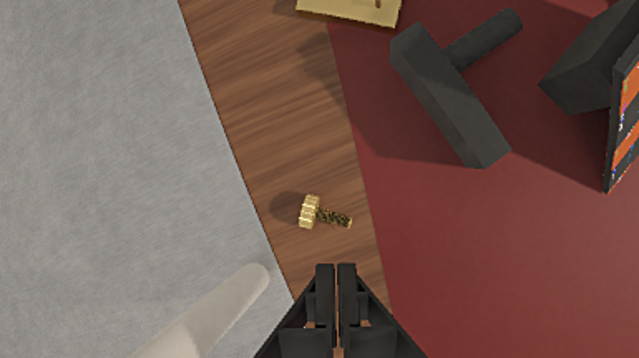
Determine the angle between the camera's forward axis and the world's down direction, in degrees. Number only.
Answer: 8
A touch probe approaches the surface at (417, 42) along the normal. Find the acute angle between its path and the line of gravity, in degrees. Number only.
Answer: 0
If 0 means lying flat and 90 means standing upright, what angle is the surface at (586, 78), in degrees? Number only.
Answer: 90
